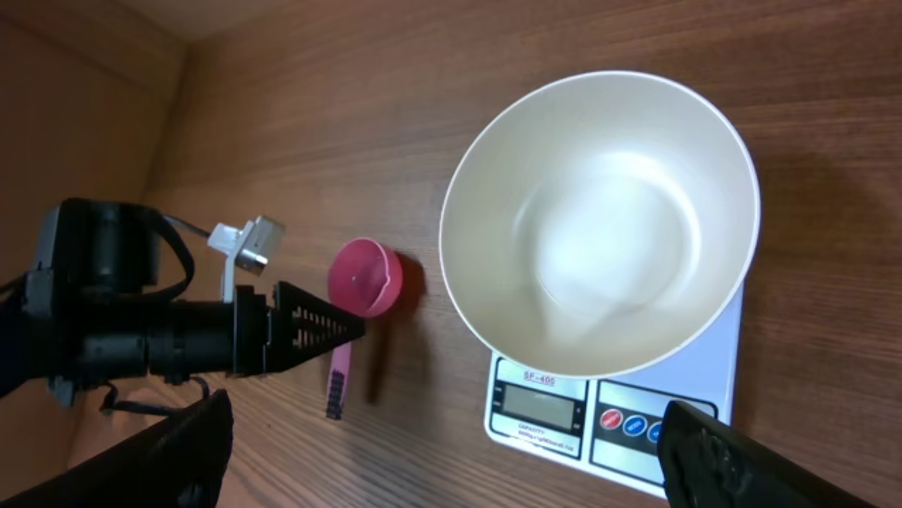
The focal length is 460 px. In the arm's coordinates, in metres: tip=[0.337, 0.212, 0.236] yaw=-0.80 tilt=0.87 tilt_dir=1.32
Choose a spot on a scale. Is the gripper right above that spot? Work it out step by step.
Scale: at (619, 415)
Where the gripper would land: (639, 398)
Offset right in the image ~ -0.014 m
Offset up in the image ~ -0.010 m
Image right, in the arm's axes = (cos(yaw), sin(yaw)) = (cos(-0.80), sin(-0.80)) = (0.697, -0.717)
Image up, in the arm's axes = (-sin(yaw), cos(yaw)) = (0.717, 0.697)
Move = offset right * image right + offset up * image up = -0.014 * (0.697, -0.717) + (-0.010) * (0.717, 0.697) = (-0.017, 0.003) m
Target = tip + move = (0.337, 0.212) + (-0.017, 0.003) = (0.320, 0.215) m
Length of the move = sqrt((-0.017)**2 + 0.003**2) = 0.017 m
Lined up (within 0.02 m)? 0.017 < 0.02, so yes
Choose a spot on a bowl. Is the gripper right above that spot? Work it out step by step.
Bowl: at (599, 225)
Where the gripper would land: (639, 398)
Offset right in the image ~ -0.012 m
Offset up in the image ~ 0.110 m
Image right, in the arm's axes = (cos(yaw), sin(yaw)) = (cos(-0.80), sin(-0.80)) = (0.697, -0.717)
Image up, in the arm's axes = (-sin(yaw), cos(yaw)) = (0.717, 0.697)
Move = offset right * image right + offset up * image up = -0.012 * (0.697, -0.717) + 0.110 * (0.717, 0.697) = (0.071, 0.085) m
Target = tip + move = (0.337, 0.212) + (0.071, 0.085) = (0.408, 0.297) m
Length of the move = sqrt(0.071**2 + 0.085**2) = 0.111 m
Lined up (within 0.02 m)? 0.111 >= 0.02, so no
